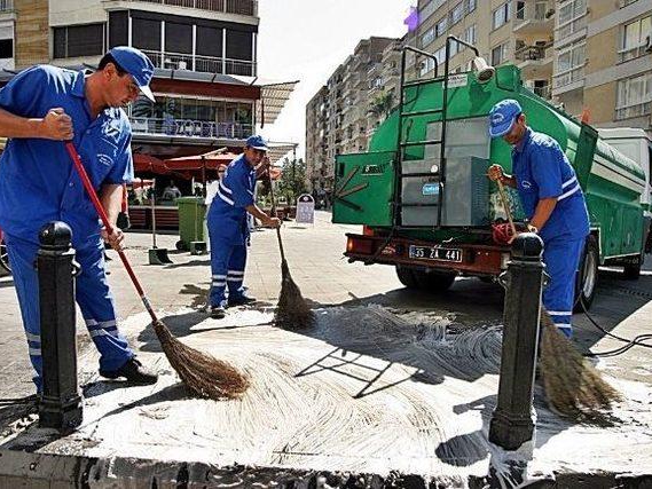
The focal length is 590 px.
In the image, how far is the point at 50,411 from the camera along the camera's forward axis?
9.26 ft

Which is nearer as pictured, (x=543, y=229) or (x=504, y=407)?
(x=504, y=407)

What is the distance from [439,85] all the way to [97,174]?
181 inches

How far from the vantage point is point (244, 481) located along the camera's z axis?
2.53 metres

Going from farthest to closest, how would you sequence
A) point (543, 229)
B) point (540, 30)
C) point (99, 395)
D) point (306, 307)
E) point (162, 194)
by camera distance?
1. point (540, 30)
2. point (162, 194)
3. point (306, 307)
4. point (543, 229)
5. point (99, 395)

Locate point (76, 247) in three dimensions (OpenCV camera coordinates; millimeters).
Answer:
(-1376, 19, 3233)

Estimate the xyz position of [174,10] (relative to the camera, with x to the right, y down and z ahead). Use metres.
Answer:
(-8.82, -13.63, 34.24)

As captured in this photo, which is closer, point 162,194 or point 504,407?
point 504,407

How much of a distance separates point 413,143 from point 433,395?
3530mm

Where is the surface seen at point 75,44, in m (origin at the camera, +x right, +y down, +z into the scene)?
(-14.90, -11.91, 34.86)

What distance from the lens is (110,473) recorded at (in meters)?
2.55

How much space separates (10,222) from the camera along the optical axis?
2979mm

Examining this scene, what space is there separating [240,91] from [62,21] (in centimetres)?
1220

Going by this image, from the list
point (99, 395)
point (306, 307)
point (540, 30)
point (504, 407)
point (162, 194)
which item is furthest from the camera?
point (540, 30)

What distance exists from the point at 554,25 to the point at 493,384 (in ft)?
137

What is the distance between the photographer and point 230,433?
2.90 meters

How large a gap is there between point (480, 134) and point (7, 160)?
4.80 metres

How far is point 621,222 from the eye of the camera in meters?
8.16

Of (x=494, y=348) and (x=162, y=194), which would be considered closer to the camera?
(x=494, y=348)

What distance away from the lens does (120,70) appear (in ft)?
10.1

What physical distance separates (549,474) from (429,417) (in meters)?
0.76

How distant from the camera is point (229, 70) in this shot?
35338 millimetres

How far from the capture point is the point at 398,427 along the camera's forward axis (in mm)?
3036
